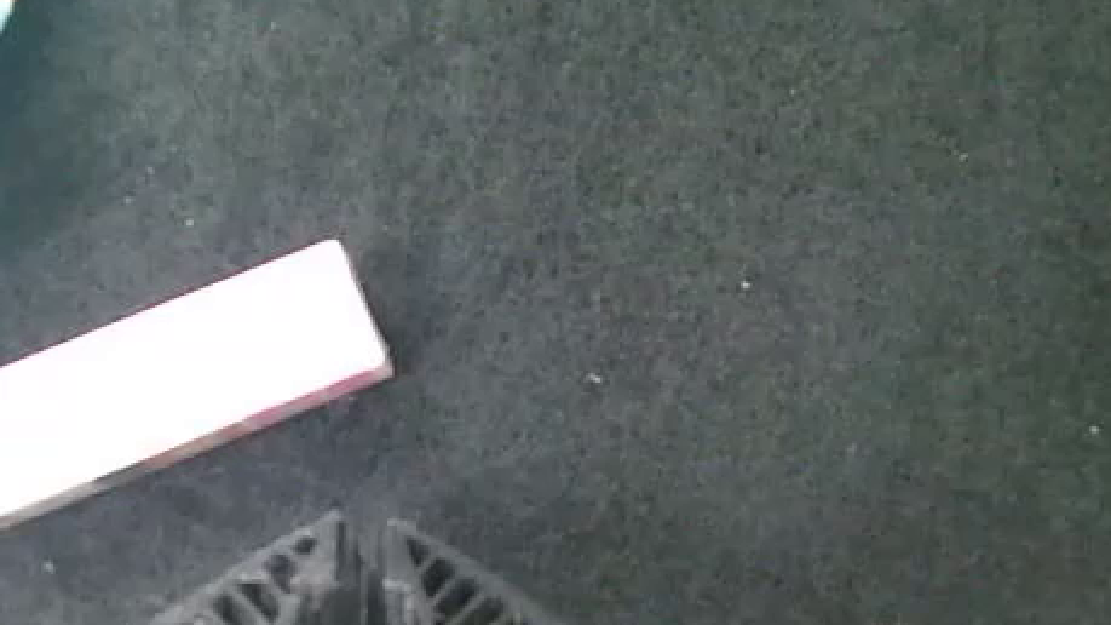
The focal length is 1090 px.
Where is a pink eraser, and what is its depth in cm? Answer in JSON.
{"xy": [119, 427], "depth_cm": 14.4}
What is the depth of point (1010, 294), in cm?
14.8
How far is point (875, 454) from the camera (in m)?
0.148
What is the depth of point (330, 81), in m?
0.154
